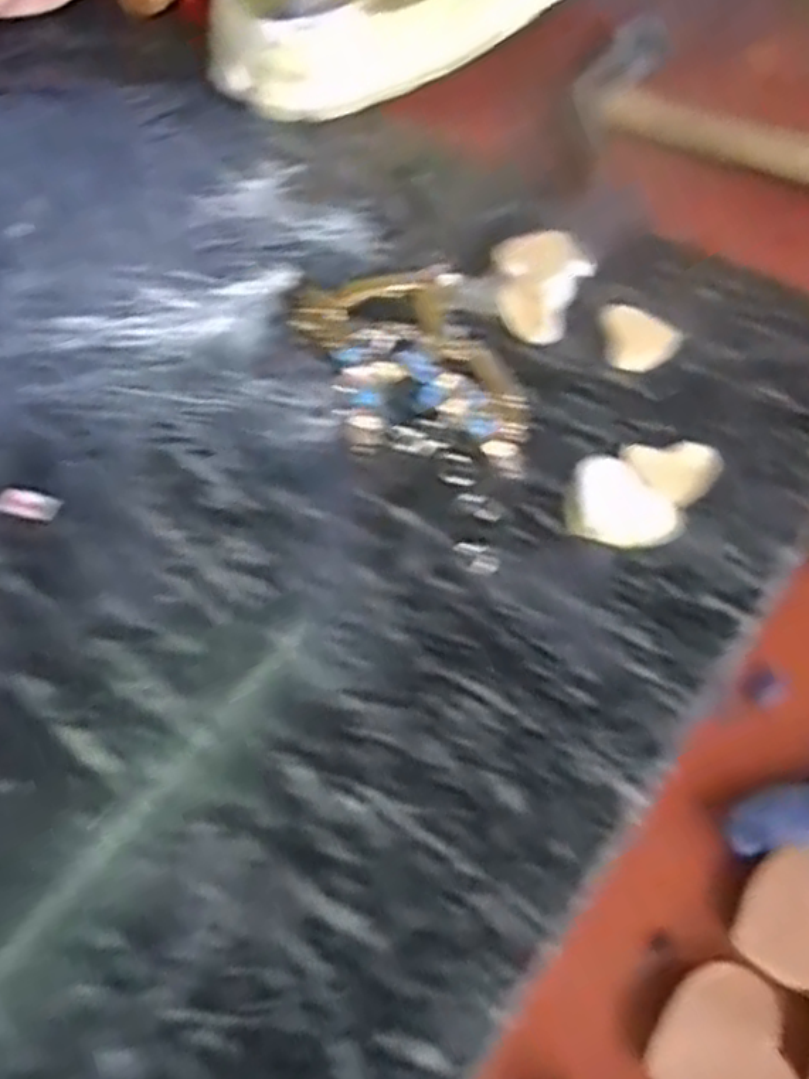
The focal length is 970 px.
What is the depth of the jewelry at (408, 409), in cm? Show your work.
Opposite edges: (347, 282), (495, 570)
Actual size ≈ 11.1 cm
Apparent size = √((495 - 347)² + (570 - 282)²) = 324 px
Distance from the camera = focal length × actual size / apparent size = 970 × 11.1 / 324 = 33.2 cm
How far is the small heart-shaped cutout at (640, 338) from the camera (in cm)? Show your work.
Opposite edges: (602, 337), (683, 337)
Actual size ≈ 2.9 cm
Apparent size = 683 - 602 = 81 px
Distance from the camera = focal length × actual size / apparent size = 970 × 2.9 / 81 = 34.7 cm
